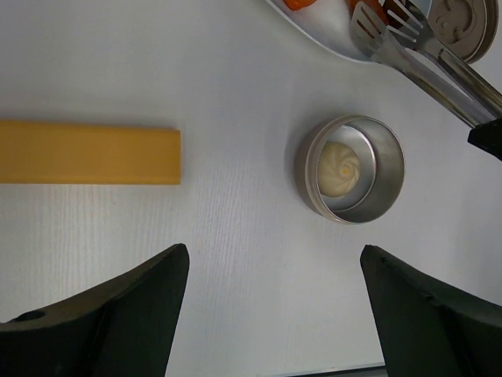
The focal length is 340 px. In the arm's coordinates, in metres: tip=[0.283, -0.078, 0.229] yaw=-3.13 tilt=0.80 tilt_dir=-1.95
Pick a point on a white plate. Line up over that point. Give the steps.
White plate: at (324, 21)
Where the gripper would land: (202, 198)
Gap right in the picture: about 0.127 m
Gap up in the picture: about 0.186 m
Picture right, in the arm's axes = (cos(yaw), sin(yaw)) = (cos(-3.13), sin(-3.13)) = (-1.000, -0.012)
Picture up, in the arm's axes = (-sin(yaw), cos(yaw)) = (0.012, -1.000)
Move = gap right * picture right + gap up * picture up = 0.127 * (-1.000, -0.012) + 0.186 * (0.012, -1.000) = (-0.125, -0.188) m
Goal = tip + move = (0.283, -0.078) + (-0.125, -0.188) = (0.158, -0.266) m
Distance to move = sqrt((-0.125)^2 + (-0.188)^2) = 0.226 m
Lined up already (within 0.02 m)? 0.226 >= 0.02, so no
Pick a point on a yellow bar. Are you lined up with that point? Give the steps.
Yellow bar: at (39, 152)
Where the gripper would land: (202, 198)
Gap right in the picture: about -0.132 m
Gap up in the picture: about 0.045 m
Picture right, in the arm's axes = (cos(yaw), sin(yaw)) = (cos(-3.13), sin(-3.13)) = (-1.000, -0.012)
Picture up, in the arm's axes = (-sin(yaw), cos(yaw)) = (0.012, -1.000)
Move = gap right * picture right + gap up * picture up = -0.132 * (-1.000, -0.012) + 0.045 * (0.012, -1.000) = (0.133, -0.043) m
Goal = tip + move = (0.283, -0.078) + (0.133, -0.043) = (0.416, -0.121) m
Distance to move = sqrt(0.133^2 + (-0.043)^2) = 0.140 m
Lined up (within 0.02 m)? 0.140 >= 0.02, so no
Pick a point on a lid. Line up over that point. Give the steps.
Lid: at (462, 20)
Where the gripper would land: (202, 198)
Gap right in the picture: about 0.325 m
Gap up in the picture: about 0.218 m
Picture right, in the arm's axes = (cos(yaw), sin(yaw)) = (cos(-3.13), sin(-3.13)) = (-1.000, -0.012)
Picture up, in the arm's axes = (-sin(yaw), cos(yaw)) = (0.012, -1.000)
Move = gap right * picture right + gap up * picture up = 0.325 * (-1.000, -0.012) + 0.218 * (0.012, -1.000) = (-0.322, -0.222) m
Goal = tip + move = (0.283, -0.078) + (-0.322, -0.222) = (-0.039, -0.300) m
Distance to move = sqrt((-0.322)^2 + (-0.222)^2) = 0.391 m
Lined up already (within 0.02 m)? 0.391 >= 0.02, so no
